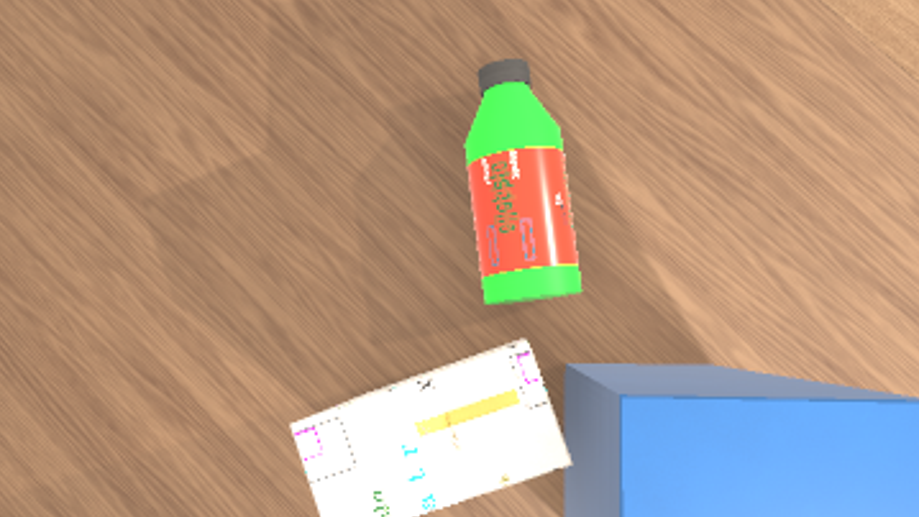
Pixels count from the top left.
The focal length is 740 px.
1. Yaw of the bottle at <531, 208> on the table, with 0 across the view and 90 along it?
83°
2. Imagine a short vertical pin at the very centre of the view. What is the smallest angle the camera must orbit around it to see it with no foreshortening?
83°
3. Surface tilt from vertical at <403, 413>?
90°
